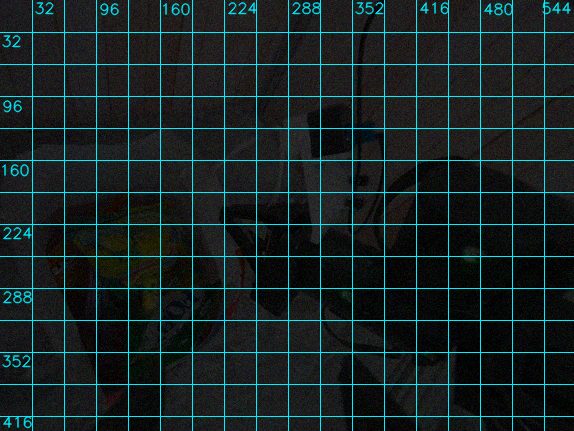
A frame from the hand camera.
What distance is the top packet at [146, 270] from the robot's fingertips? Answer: 19.3 cm
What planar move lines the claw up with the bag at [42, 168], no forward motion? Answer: 18.1 cm to the left, 1.8 cm up
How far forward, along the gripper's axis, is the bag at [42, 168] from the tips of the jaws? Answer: 17.0 cm
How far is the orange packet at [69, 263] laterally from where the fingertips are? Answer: 17.7 cm to the left
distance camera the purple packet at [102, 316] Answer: 25.8 cm
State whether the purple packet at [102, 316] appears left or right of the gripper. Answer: left
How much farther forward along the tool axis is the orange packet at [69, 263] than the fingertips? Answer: 15.9 cm
